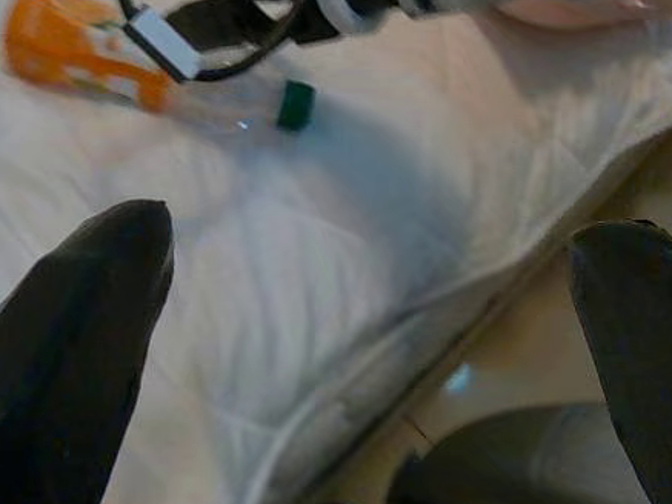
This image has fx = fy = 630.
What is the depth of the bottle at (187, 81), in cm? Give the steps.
Physical span ≈ 17.4 cm
Opposite edges: (9, 22), (308, 121)
Span in the image = √((308 - 9)² + (121 - 22)²) = 315 px
Depth = focal length · physical span / span in the image = 630 · 17.4 / 315 = 34.8 cm
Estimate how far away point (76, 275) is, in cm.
7.3
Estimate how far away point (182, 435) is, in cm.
27.4
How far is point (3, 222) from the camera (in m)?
0.290
